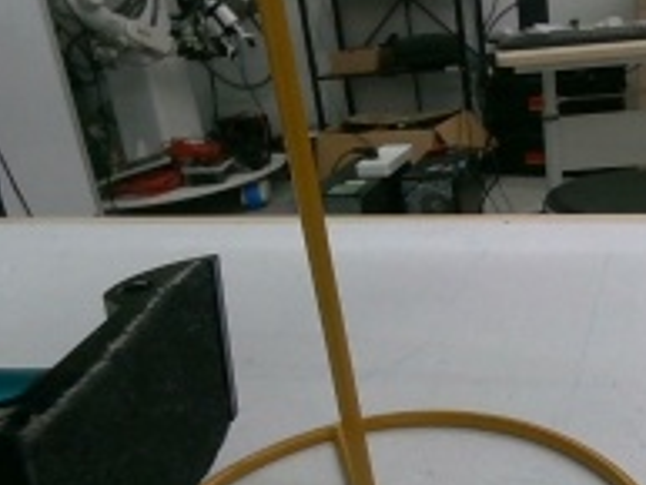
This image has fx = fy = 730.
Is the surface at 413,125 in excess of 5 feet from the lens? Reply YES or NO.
YES

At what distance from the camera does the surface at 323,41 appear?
11.5 feet

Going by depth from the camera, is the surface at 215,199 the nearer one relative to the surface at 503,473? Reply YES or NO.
NO

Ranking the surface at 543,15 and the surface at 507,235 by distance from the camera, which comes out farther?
the surface at 543,15

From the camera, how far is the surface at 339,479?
0.8 feet

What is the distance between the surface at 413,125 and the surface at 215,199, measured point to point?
3.0 feet

